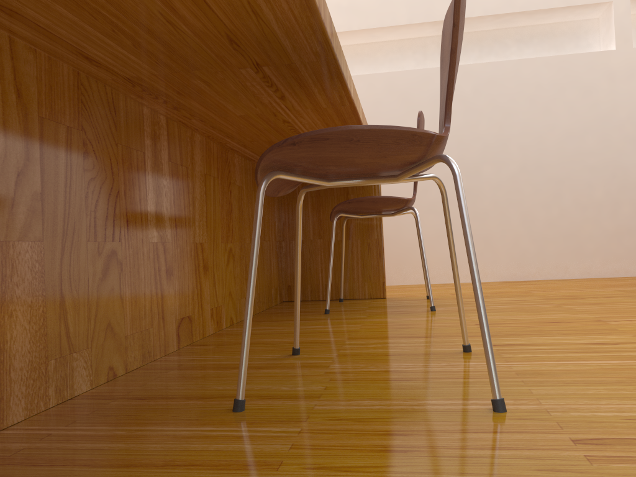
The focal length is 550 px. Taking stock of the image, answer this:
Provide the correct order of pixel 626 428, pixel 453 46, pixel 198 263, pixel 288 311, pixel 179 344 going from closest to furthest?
pixel 626 428 → pixel 453 46 → pixel 179 344 → pixel 198 263 → pixel 288 311

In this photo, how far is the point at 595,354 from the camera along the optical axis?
3.44 ft

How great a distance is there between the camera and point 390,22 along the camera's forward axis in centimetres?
312

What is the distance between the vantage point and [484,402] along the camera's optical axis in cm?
77

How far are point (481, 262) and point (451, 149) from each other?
0.64 meters

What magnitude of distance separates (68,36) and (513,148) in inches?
103

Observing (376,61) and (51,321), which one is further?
(376,61)

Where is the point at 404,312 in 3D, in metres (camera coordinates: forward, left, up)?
(1.83, -0.29, -0.25)

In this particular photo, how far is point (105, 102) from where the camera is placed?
1052 millimetres

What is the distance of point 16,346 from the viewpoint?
2.57 feet

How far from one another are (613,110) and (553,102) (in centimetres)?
31

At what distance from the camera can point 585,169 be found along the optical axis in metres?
2.95

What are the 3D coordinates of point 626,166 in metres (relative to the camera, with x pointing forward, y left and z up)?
(2.91, -1.63, 0.38)

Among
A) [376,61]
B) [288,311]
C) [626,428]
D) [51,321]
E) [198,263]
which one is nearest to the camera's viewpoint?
[626,428]

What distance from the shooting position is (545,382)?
0.86 meters

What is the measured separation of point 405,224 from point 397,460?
257 cm

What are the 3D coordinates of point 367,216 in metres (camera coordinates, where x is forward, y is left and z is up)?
(2.06, -0.19, 0.08)

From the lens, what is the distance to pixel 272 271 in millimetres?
2269

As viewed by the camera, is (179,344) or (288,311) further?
(288,311)

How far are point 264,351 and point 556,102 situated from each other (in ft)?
8.00

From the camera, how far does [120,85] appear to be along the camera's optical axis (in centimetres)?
106

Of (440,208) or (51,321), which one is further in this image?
(440,208)

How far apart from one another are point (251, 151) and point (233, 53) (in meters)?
0.90
